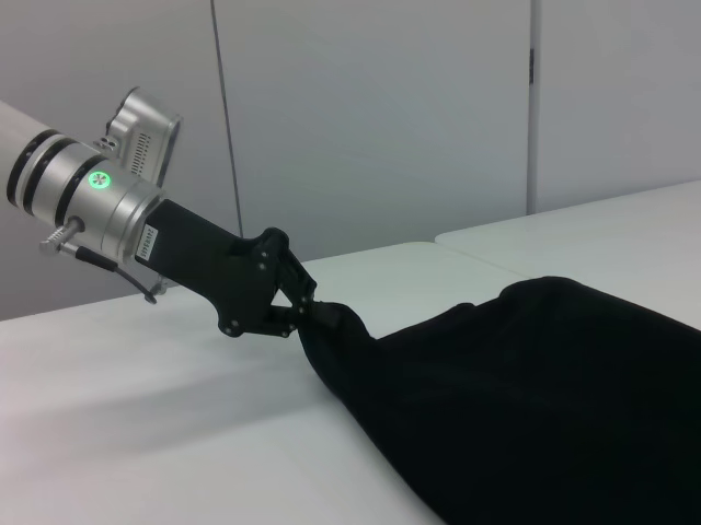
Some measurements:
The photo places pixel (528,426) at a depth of 15.1 inches.
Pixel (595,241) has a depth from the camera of 29.6 inches.
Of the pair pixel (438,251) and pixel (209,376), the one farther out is pixel (438,251).
